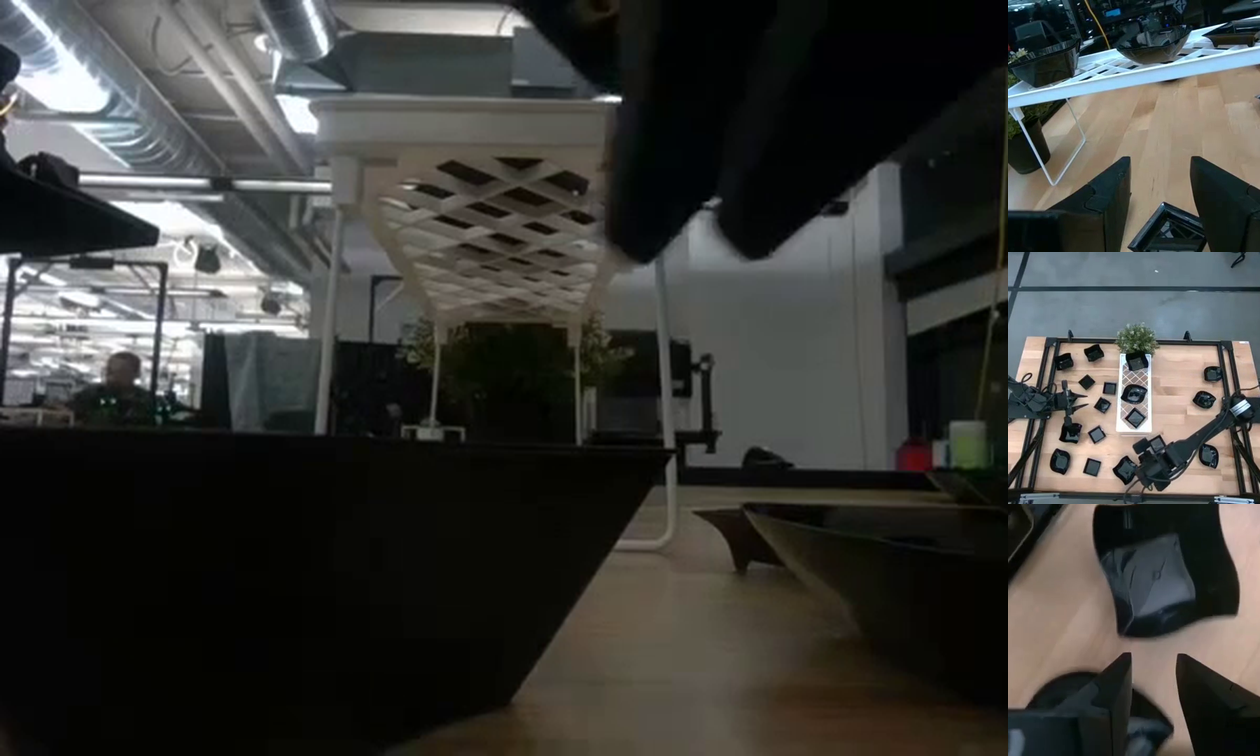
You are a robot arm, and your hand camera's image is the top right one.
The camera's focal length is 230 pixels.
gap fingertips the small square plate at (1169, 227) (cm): 15.0
